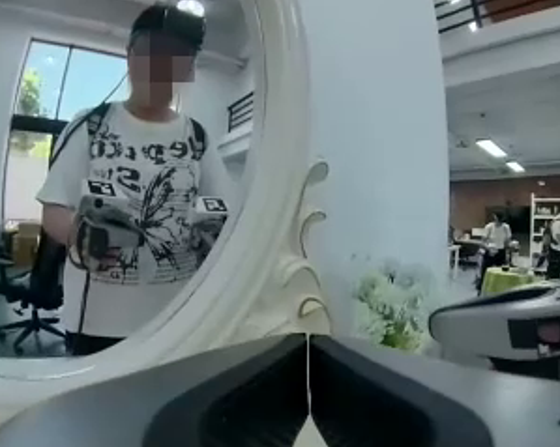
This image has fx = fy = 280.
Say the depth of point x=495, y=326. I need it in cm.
14 cm, roughly.
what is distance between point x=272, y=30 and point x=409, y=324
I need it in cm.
About 40 cm, straight-line.
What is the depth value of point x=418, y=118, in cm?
I'd say 61 cm.
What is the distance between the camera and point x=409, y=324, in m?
It's about 0.32 m away.
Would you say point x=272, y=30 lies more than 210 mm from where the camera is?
Yes
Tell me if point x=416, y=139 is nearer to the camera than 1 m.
Yes
